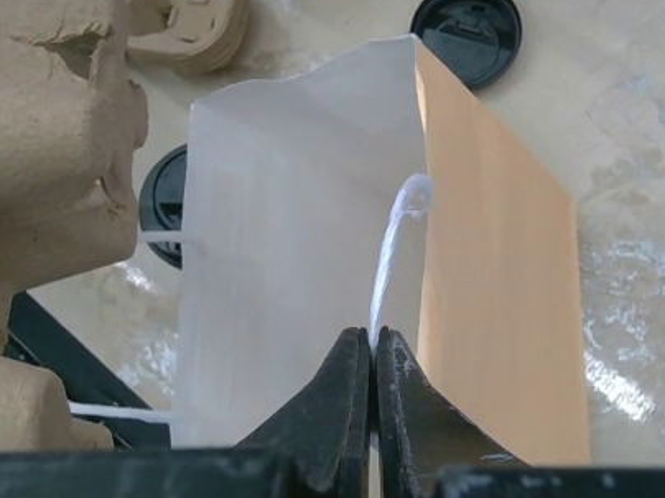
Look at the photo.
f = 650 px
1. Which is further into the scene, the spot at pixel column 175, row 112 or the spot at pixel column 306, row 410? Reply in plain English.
As for the spot at pixel column 175, row 112 and the spot at pixel column 306, row 410, the farther away is the spot at pixel column 175, row 112.
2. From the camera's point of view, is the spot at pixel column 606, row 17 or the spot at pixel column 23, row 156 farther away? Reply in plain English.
In this photo, of the spot at pixel column 23, row 156 and the spot at pixel column 606, row 17, the more distant one is the spot at pixel column 606, row 17.
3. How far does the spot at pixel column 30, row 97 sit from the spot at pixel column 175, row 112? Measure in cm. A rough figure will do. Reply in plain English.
The actual distance between the spot at pixel column 175, row 112 and the spot at pixel column 30, row 97 is close to 46 cm.
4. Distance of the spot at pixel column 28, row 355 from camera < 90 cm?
yep
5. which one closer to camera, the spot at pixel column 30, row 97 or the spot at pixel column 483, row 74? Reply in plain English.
Looking at the spot at pixel column 30, row 97 and the spot at pixel column 483, row 74, what sits nearer the lens is the spot at pixel column 30, row 97.
